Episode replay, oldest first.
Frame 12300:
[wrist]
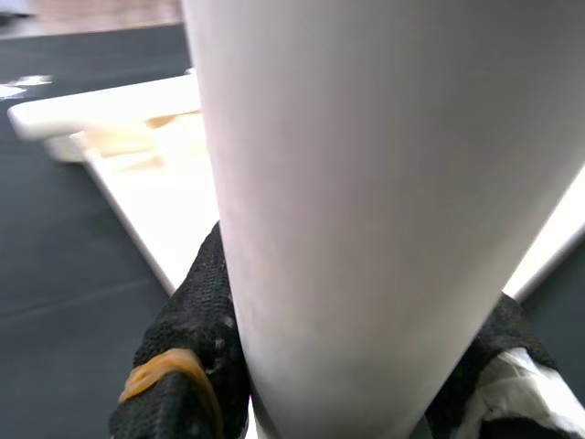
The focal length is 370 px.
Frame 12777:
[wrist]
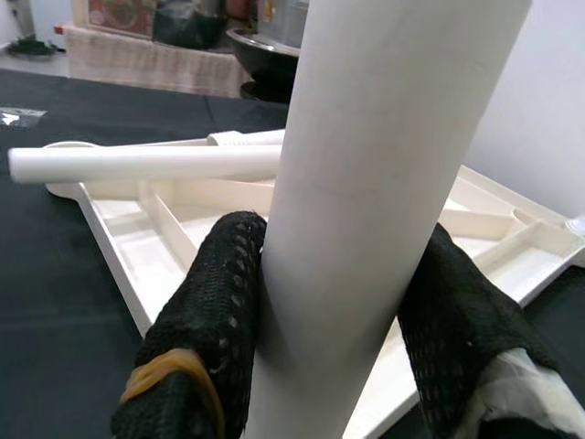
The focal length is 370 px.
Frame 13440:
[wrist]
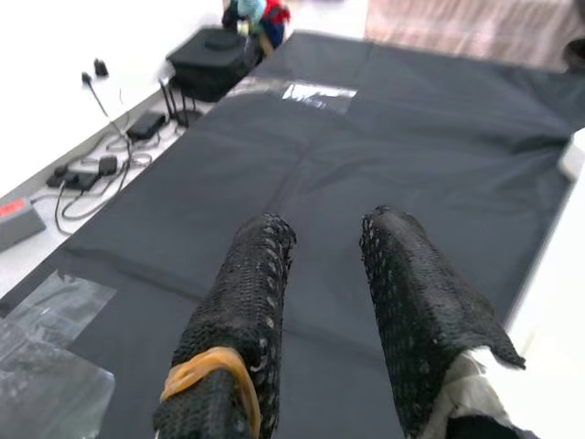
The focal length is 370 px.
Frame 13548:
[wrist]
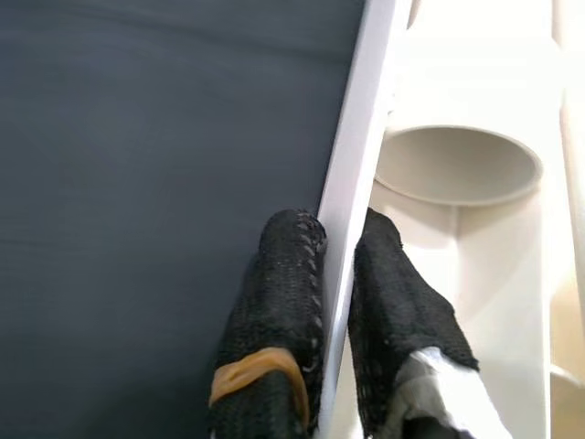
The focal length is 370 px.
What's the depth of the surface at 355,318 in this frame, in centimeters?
7.0
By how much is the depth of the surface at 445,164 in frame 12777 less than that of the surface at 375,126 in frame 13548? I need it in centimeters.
2.2
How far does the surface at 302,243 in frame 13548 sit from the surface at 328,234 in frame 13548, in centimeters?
1.6
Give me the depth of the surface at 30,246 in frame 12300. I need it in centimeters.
22.6
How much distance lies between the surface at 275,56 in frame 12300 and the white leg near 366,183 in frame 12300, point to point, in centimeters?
1.9
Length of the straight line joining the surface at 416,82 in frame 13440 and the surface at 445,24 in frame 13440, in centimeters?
58.7
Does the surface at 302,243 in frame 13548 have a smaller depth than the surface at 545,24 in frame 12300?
Nope
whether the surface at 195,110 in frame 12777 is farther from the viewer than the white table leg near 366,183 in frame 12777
Yep
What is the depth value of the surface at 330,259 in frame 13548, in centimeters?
8.1
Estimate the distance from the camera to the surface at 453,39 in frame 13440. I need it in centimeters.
95.2
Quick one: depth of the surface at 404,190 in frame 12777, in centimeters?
6.1
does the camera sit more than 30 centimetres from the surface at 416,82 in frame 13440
Yep
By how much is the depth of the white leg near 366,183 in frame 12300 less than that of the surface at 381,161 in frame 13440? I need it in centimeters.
31.2
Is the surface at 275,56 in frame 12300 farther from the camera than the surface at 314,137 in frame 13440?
Nope
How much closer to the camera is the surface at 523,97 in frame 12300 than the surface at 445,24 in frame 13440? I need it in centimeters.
89.2
